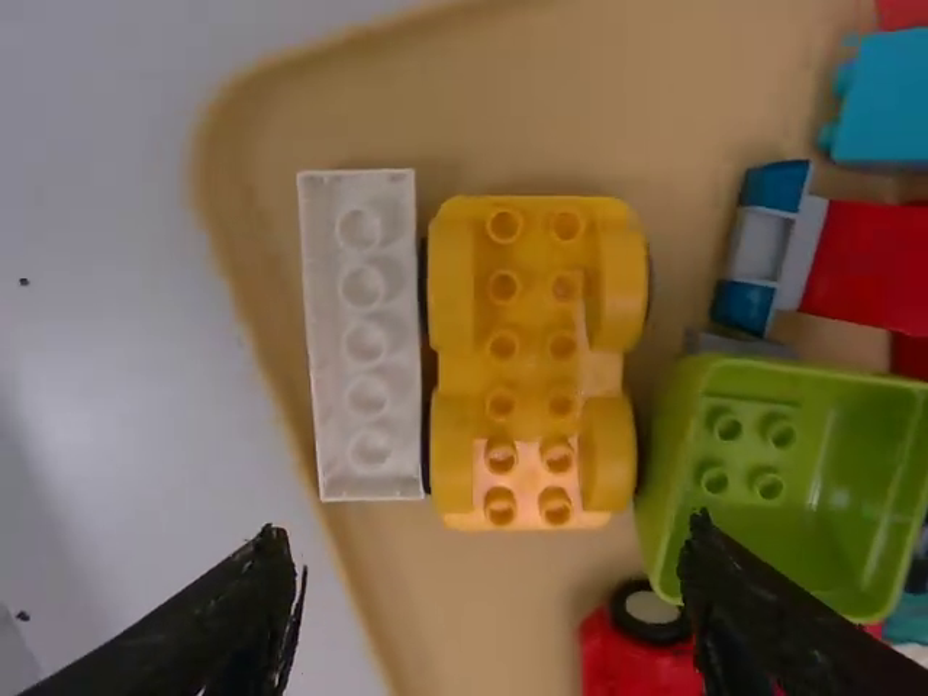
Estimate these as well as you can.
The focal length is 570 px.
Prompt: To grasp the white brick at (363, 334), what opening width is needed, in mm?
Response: ~34 millimetres.

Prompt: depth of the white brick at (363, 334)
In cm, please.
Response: ~16.3 centimetres.

